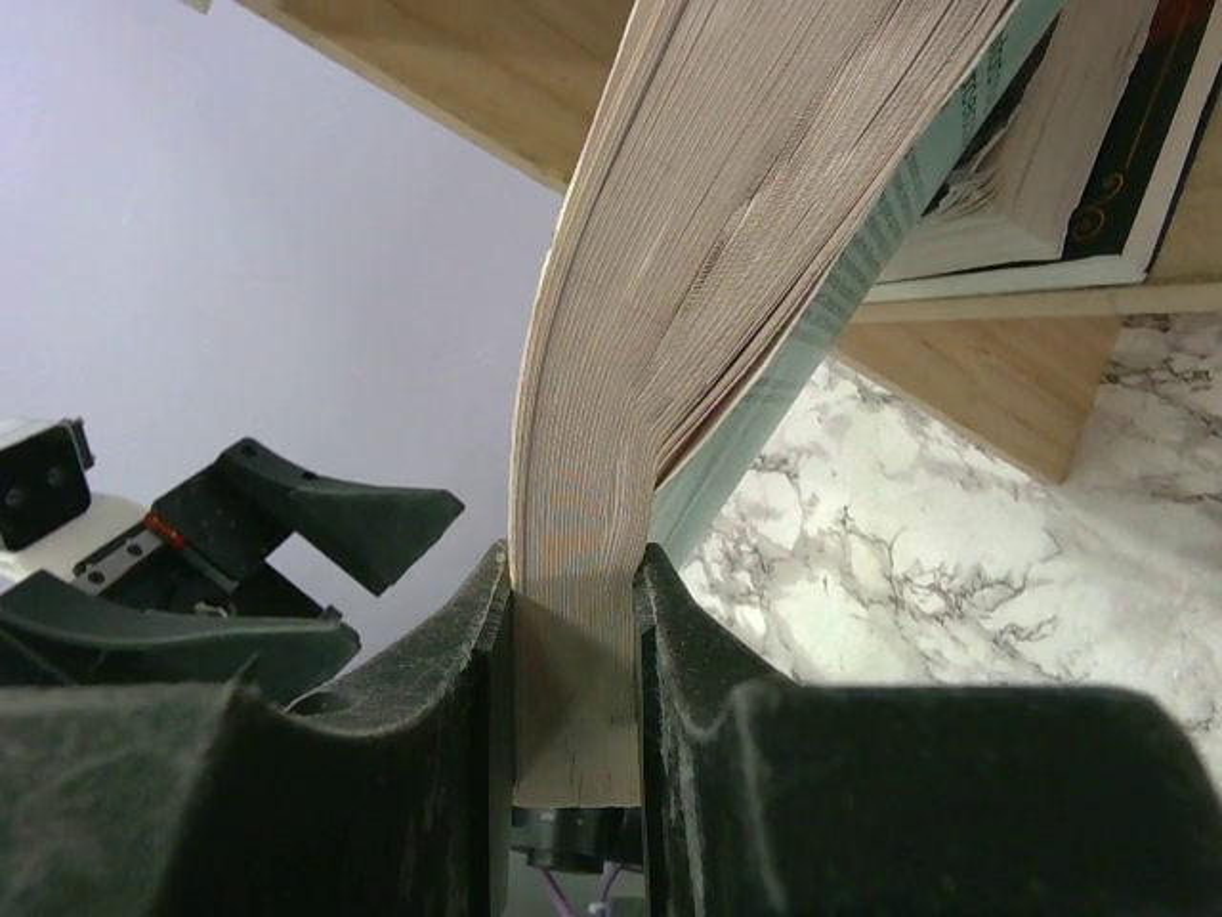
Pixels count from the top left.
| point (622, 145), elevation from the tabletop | 13.9 in |
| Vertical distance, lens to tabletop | 15.1 in |
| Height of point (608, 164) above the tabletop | 13.9 in |
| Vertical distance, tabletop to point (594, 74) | 12.6 in |
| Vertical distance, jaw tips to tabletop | 12.4 in |
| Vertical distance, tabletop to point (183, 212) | 18.6 in |
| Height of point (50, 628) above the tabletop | 16.1 in |
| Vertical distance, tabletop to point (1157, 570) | 0.0 in |
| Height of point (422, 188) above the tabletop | 12.5 in |
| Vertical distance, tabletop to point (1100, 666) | 0.0 in |
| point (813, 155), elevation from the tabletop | 13.0 in |
